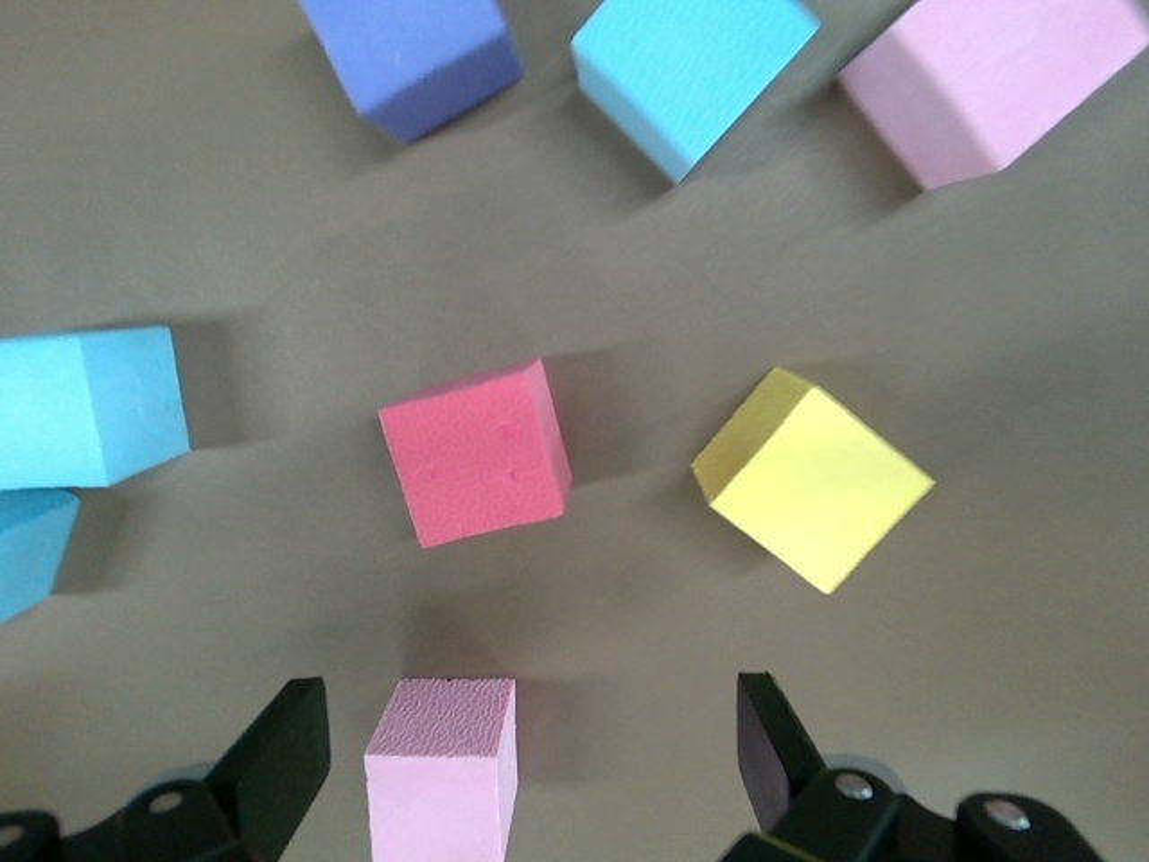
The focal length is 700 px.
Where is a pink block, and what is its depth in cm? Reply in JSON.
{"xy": [476, 440], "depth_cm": 27.0}
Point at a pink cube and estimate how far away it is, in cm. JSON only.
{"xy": [440, 764], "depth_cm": 30.2}
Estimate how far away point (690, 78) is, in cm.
23.9
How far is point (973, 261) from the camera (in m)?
0.304
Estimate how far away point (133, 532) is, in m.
0.347
